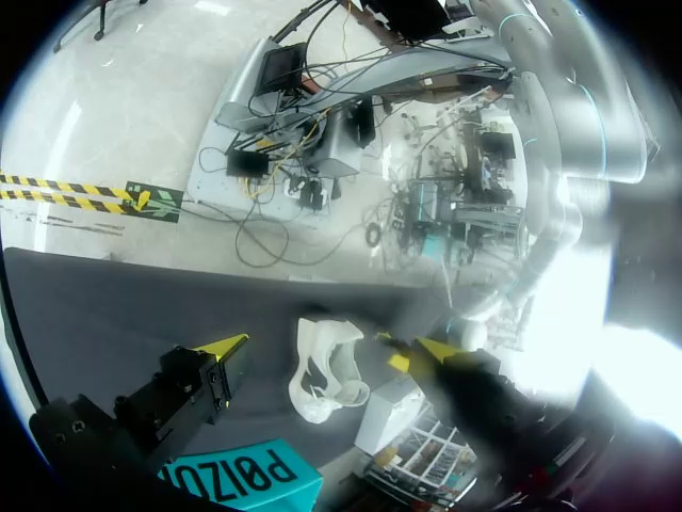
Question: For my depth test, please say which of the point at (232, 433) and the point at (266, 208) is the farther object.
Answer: It's the point at (266, 208).

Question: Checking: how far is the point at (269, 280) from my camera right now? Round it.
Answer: Its depth is about 0.37 m.

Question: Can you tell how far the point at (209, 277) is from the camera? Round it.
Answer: The point at (209, 277) sits about 0.30 m away.

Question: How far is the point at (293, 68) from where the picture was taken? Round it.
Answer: Looks like 0.62 m.

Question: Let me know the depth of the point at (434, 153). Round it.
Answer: Looks like 2.63 m.

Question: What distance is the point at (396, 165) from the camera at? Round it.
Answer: I'd estimate 1.98 m.

